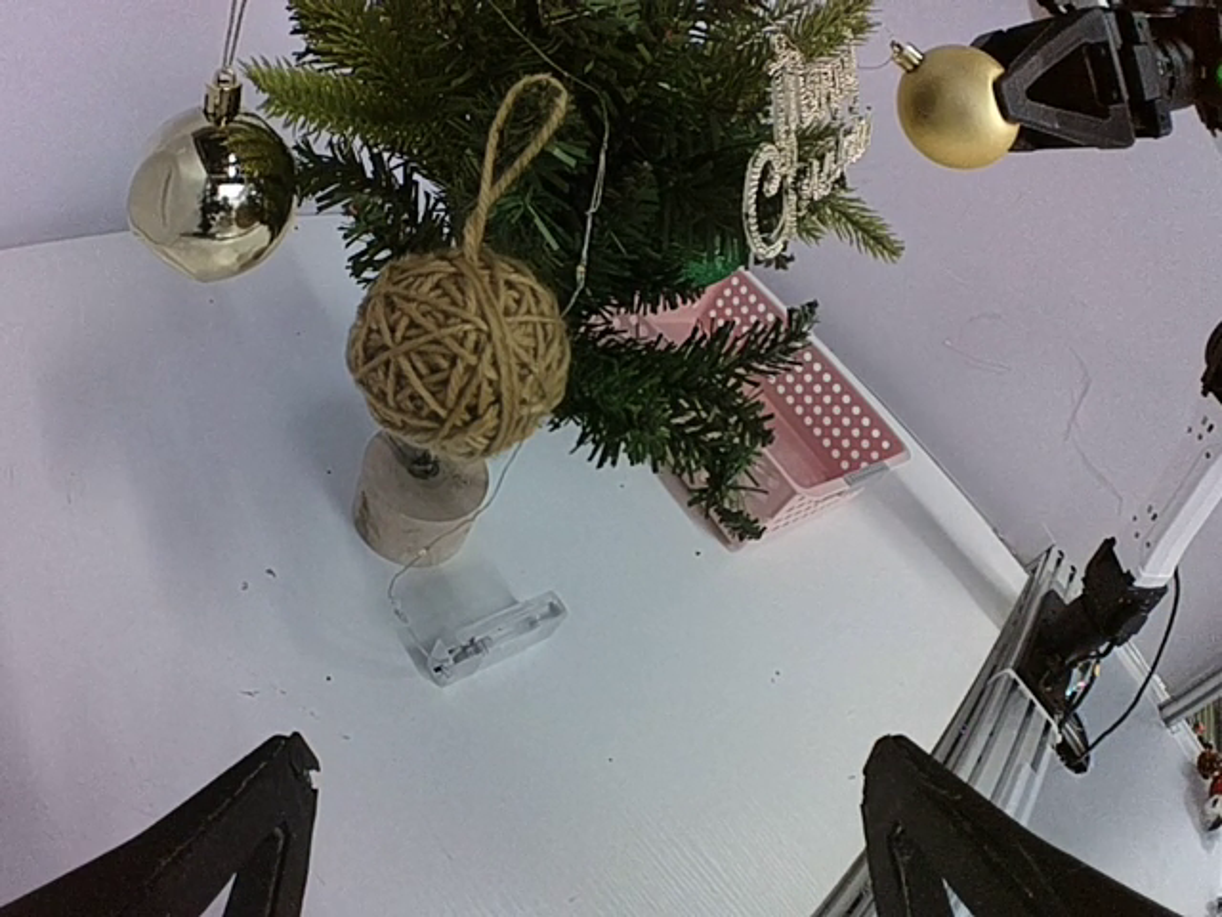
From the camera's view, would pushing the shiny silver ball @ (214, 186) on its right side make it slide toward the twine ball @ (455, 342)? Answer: No
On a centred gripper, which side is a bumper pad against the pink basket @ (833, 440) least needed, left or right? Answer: Left
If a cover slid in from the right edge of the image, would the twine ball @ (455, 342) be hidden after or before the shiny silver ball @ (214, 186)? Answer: Before
